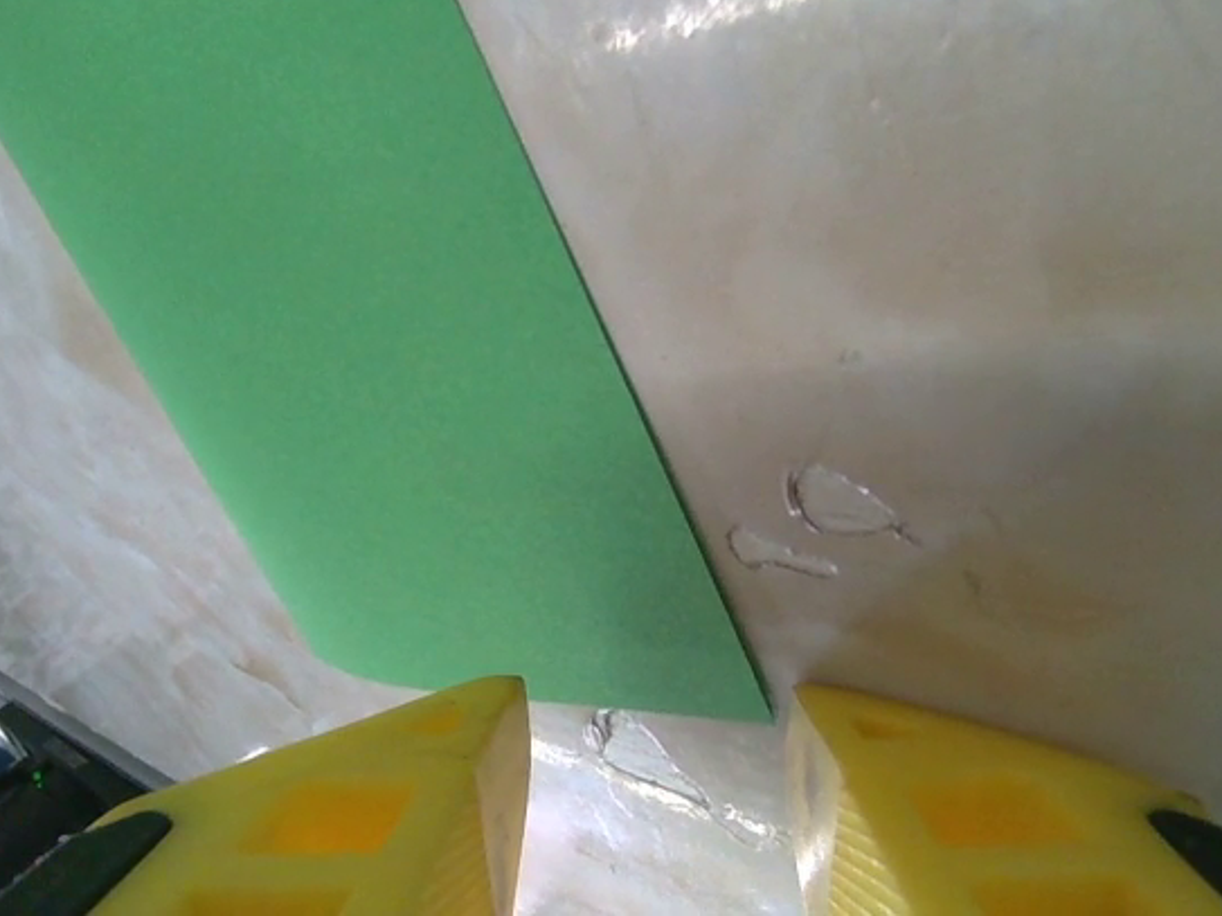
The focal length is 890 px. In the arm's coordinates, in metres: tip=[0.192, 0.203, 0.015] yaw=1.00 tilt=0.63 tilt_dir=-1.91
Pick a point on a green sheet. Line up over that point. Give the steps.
Green sheet: pixel (210, 39)
Spot straight below the gripper: (693, 676)
Error right in the picture ~ -0.060 m
Error up in the picture ~ 0.060 m
Picture right, in the arm's axes = (cos(yaw), sin(yaw)) = (cos(1.00), sin(1.00)) = (0.540, 0.841)
Picture up, in the arm's axes = (-sin(yaw), cos(yaw)) = (-0.841, 0.540)
Move = error right * picture right + error up * picture up = -0.060 * (0.540, 0.841) + 0.060 * (-0.841, 0.540) = (-0.083, -0.018) m
Goal = tip + move = (0.192, 0.203) + (-0.083, -0.018) = (0.109, 0.185) m
Distance to move = sqrt((-0.083)**2 + (-0.018)**2) = 0.085 m
Already lined up (within 0.02 m)? 0.085 >= 0.02, so no
